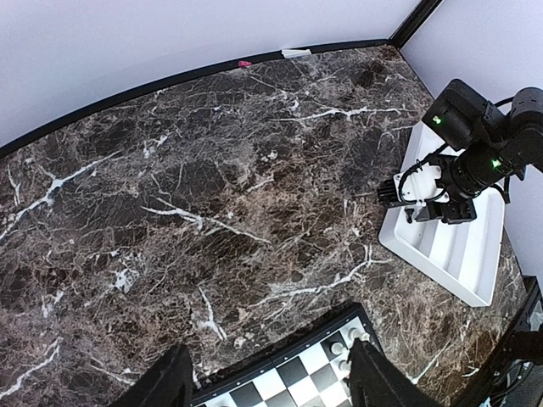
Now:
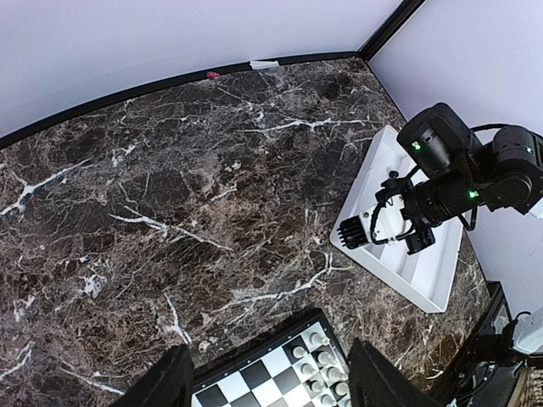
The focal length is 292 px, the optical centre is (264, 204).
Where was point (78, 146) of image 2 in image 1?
[108, 138]
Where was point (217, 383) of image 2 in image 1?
[253, 381]
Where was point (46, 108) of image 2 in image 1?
[73, 102]
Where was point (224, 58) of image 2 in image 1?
[255, 47]
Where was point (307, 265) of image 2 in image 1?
[346, 258]
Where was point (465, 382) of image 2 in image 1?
[500, 381]
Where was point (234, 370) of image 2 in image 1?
[270, 367]
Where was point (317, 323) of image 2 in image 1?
[356, 318]
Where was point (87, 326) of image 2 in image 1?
[118, 321]
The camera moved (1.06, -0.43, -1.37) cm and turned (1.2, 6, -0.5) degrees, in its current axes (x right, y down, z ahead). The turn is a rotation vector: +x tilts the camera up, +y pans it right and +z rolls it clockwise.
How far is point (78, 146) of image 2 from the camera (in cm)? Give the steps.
In image 1: (108, 138)
Lens distortion: too large to triangulate
Depth ≈ 35.2 cm
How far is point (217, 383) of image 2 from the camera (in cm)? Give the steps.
In image 1: (253, 381)
Lens distortion: too large to triangulate
Depth ≈ 30.7 cm
